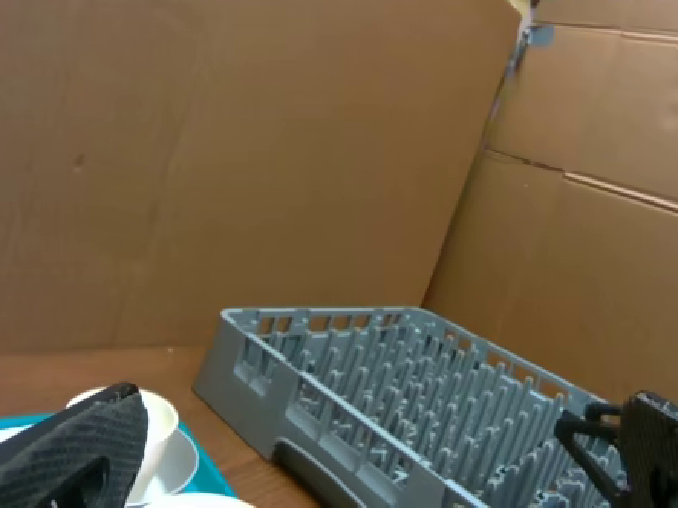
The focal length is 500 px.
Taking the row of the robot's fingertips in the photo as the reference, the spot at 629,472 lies below it.
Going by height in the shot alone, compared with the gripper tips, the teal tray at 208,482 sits lower.
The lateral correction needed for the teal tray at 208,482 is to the left.
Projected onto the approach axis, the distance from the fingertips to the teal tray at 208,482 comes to 23.3 cm.
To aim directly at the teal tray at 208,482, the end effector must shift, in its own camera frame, down.
